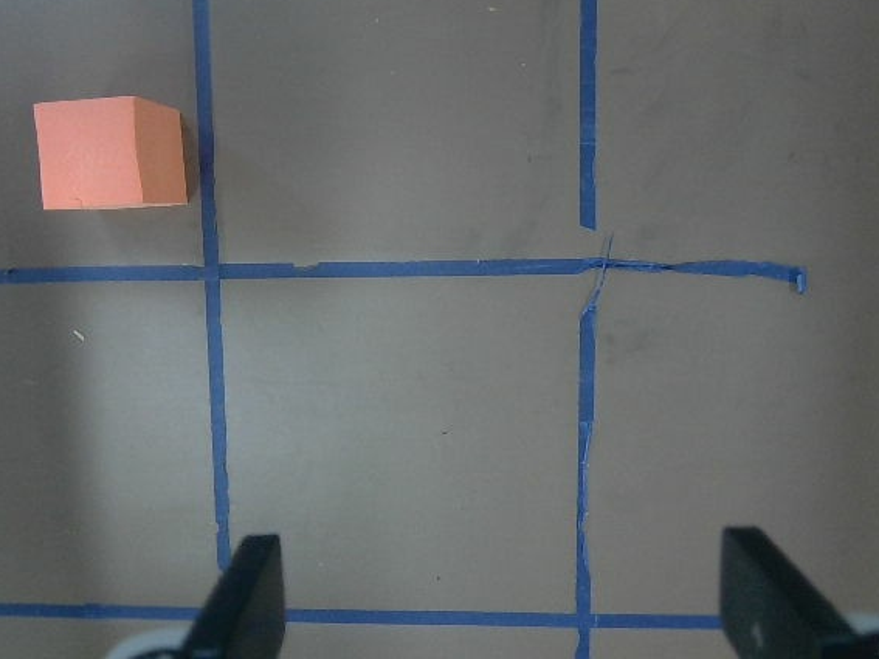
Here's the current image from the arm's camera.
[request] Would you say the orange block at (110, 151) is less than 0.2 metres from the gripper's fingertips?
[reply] no
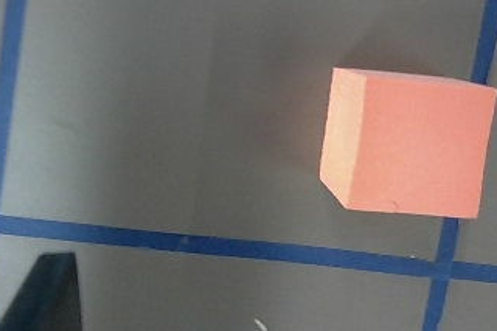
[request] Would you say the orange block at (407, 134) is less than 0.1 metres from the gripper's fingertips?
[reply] no
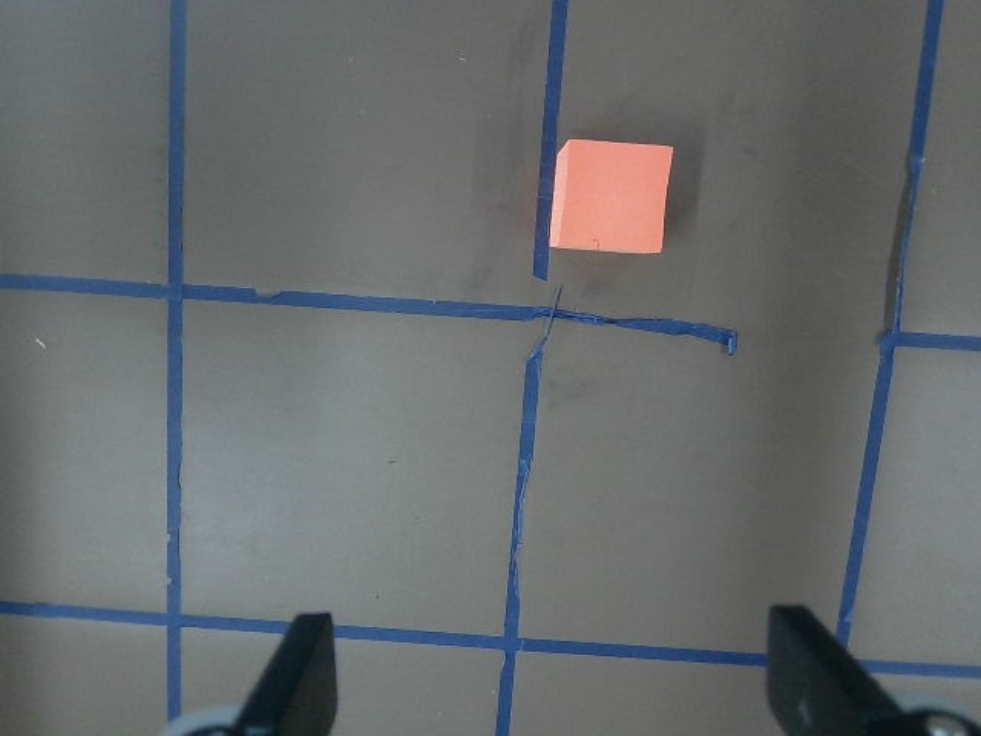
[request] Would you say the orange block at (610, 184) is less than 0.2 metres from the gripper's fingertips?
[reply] no
